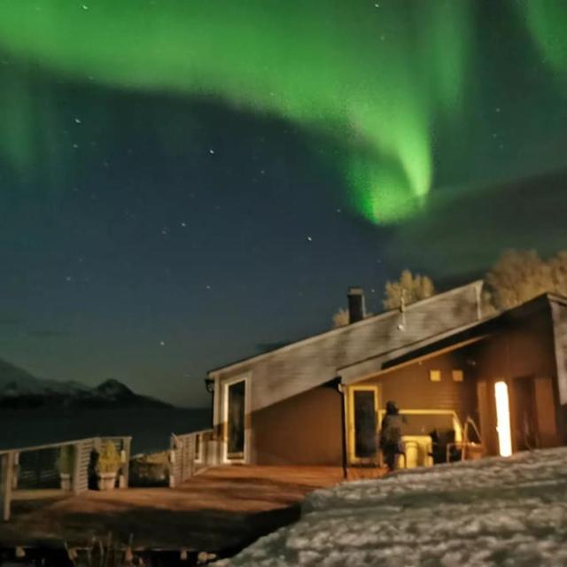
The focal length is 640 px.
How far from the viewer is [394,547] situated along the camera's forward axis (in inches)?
177

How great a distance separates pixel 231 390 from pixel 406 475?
40.9 feet

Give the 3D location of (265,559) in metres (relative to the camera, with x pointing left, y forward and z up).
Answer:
(0.13, 4.75, -2.05)

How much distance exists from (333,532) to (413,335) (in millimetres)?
16121

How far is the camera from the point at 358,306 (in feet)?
72.1

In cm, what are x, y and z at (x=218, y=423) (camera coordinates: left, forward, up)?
(199, 1959, -430)

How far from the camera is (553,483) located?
6.11 meters

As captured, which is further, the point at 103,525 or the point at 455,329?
the point at 455,329

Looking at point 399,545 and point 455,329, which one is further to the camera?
point 455,329

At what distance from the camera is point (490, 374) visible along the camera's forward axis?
55.6 feet

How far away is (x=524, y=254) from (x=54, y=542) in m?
46.8

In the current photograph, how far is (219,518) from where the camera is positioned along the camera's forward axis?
10.0 metres

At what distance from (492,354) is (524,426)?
2.55 m

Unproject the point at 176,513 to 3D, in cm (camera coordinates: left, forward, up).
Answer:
(175, 1052, -378)

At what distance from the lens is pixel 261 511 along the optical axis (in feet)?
33.9

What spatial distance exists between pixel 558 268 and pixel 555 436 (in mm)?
35725

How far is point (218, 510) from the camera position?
1060 centimetres

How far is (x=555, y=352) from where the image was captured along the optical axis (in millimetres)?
13359

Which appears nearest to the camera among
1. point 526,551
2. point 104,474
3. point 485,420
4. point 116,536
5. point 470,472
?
point 526,551

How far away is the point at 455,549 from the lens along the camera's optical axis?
13.8 feet

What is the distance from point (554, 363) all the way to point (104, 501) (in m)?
9.38

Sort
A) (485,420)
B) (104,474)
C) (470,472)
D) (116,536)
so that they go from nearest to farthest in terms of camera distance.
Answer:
(470,472) → (116,536) → (104,474) → (485,420)
